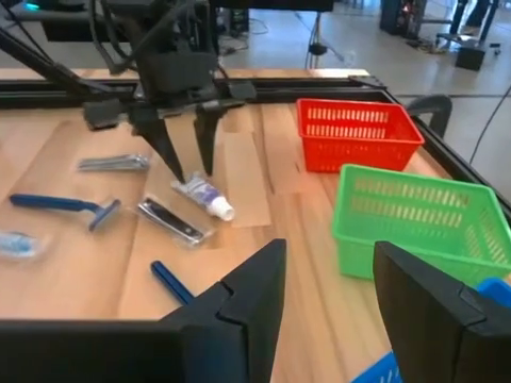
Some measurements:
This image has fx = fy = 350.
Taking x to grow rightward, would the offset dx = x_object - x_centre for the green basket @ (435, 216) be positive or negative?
positive

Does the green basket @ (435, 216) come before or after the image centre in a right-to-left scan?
before

